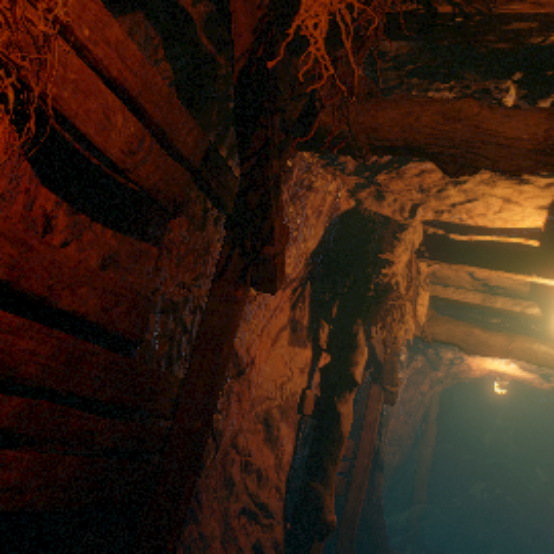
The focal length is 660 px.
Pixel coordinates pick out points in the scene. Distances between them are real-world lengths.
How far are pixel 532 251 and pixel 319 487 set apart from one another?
3.57 m

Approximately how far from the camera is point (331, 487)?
695 centimetres

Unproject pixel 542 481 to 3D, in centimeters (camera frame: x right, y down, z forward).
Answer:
(762, 583, 2174)

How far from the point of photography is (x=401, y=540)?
63.1ft

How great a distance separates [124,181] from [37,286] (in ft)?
4.24

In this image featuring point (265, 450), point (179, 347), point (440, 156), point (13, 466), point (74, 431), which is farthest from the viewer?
point (265, 450)

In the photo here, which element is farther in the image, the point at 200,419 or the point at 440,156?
the point at 440,156

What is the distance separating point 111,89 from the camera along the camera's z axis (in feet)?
8.97

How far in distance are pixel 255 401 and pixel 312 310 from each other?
137 centimetres

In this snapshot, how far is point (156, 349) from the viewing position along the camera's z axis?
400 centimetres

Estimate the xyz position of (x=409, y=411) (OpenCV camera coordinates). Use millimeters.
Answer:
(3040, 3112, 17062)

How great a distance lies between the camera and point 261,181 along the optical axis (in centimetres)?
351

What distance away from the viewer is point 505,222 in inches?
280

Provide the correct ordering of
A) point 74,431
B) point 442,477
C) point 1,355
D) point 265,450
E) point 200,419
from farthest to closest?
point 442,477 → point 265,450 → point 200,419 → point 74,431 → point 1,355

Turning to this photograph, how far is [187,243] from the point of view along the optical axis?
13.9 ft

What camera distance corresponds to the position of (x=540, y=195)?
20.5 feet

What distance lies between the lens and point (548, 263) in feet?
23.9

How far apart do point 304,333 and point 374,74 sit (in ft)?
10.2

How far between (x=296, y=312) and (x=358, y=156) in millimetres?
3092

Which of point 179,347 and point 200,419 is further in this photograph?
point 179,347

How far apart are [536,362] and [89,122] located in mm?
8259

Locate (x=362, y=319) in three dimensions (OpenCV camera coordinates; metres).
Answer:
(0.85, 0.40, 7.32)

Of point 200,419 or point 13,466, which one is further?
point 200,419
